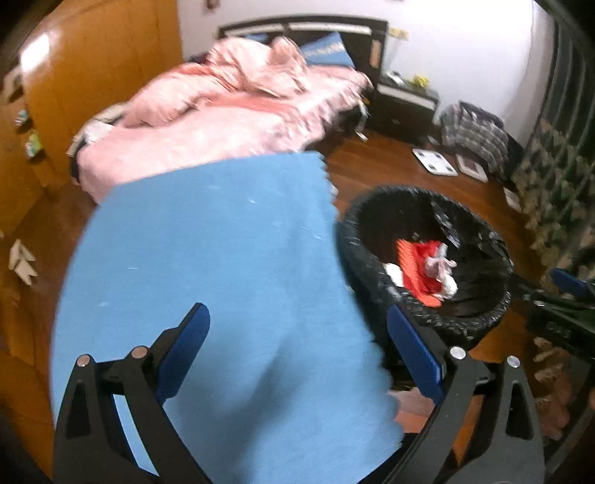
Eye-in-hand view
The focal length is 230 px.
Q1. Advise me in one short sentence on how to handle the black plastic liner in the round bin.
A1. Grip it gently by the rim so the thin plastic doesn't tear.

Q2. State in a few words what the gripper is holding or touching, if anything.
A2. Nothing; the jaws are empty.

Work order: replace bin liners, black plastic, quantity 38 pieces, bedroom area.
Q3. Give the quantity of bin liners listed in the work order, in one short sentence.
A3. The work order lists 38 pieces.

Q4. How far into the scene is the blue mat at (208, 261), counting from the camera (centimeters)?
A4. 33.2 centimetres.

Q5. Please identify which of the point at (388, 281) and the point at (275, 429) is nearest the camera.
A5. The point at (275, 429), it seems.

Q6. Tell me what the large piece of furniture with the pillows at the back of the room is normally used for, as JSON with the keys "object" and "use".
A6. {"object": "bed", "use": "sleeping and resting"}

